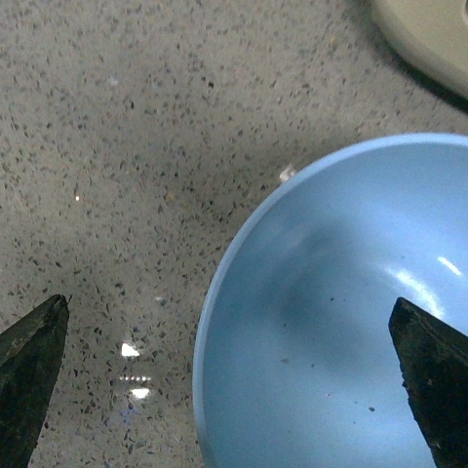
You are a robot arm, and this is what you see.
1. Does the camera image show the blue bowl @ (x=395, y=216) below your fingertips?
No.
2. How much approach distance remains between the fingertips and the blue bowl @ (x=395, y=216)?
It's 4.4 cm.
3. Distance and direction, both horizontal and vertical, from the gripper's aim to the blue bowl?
The offset is 6.3 cm to the right and 0.5 cm up.
